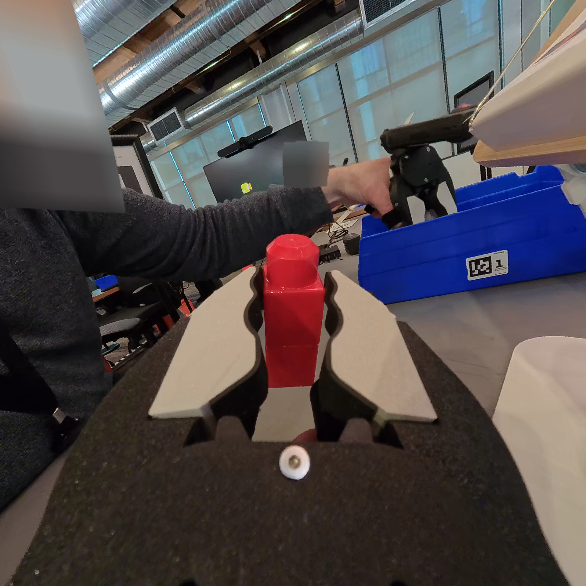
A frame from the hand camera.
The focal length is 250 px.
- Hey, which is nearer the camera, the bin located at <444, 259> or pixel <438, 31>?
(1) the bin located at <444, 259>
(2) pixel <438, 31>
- (1)
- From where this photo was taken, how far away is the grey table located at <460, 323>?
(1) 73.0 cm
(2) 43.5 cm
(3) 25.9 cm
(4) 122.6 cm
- (3)
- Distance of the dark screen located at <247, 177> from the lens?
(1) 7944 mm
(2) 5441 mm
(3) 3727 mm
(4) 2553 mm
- (3)
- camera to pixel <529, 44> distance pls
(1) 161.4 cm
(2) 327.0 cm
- (2)
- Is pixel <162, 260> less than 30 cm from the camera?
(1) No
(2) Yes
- (1)
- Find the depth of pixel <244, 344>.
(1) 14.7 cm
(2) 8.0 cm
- (2)
